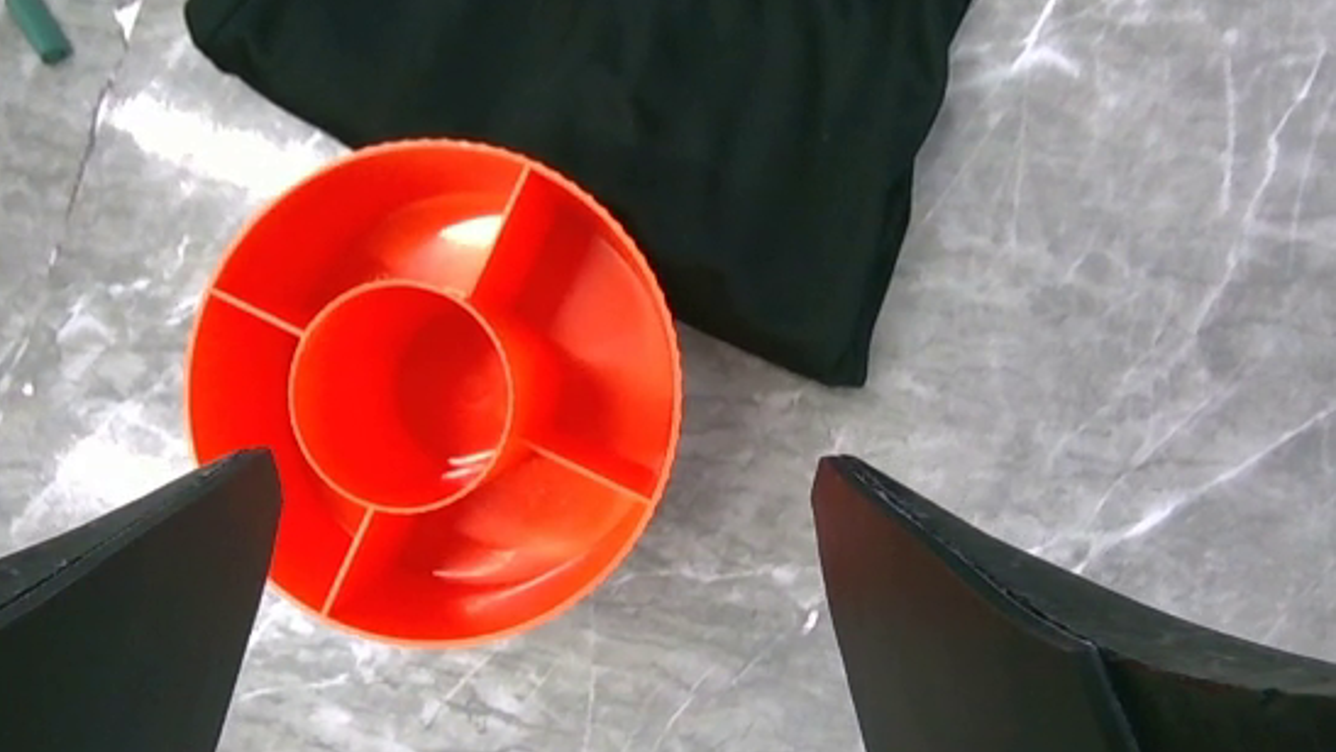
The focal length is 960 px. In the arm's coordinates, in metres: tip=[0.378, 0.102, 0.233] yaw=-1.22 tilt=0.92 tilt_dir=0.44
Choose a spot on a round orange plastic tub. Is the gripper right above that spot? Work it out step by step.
Round orange plastic tub: pixel (438, 330)
Going straight down, the gripper lands at: (624, 432)
Gap right in the image ~ -0.069 m
Gap up in the image ~ 0.036 m
Image right, in the arm's axes = (cos(yaw), sin(yaw)) = (cos(-1.22), sin(-1.22)) = (0.344, -0.939)
Image up, in the arm's axes = (-sin(yaw), cos(yaw)) = (0.939, 0.344)
Move = gap right * image right + gap up * image up = -0.069 * (0.344, -0.939) + 0.036 * (0.939, 0.344) = (0.010, 0.077) m
Goal = tip + move = (0.378, 0.102) + (0.010, 0.077) = (0.388, 0.179) m
Distance to move = sqrt(0.010**2 + 0.077**2) = 0.078 m
Lined up (within 0.02 m)? 0.078 >= 0.02, so no
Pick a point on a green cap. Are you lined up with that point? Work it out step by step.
Green cap: pixel (30, 18)
Going straight down, the gripper lands at: (624, 432)
Gap right in the image ~ -0.246 m
Gap up in the image ~ 0.167 m
Image right, in the arm's axes = (cos(yaw), sin(yaw)) = (cos(-1.22), sin(-1.22)) = (0.344, -0.939)
Image up, in the arm's axes = (-sin(yaw), cos(yaw)) = (0.939, 0.344)
Move = gap right * image right + gap up * image up = -0.246 * (0.344, -0.939) + 0.167 * (0.939, 0.344) = (0.072, 0.288) m
Goal = tip + move = (0.378, 0.102) + (0.072, 0.288) = (0.450, 0.390) m
Distance to move = sqrt(0.072**2 + 0.288**2) = 0.297 m
Lined up (within 0.02 m)? 0.297 >= 0.02, so no
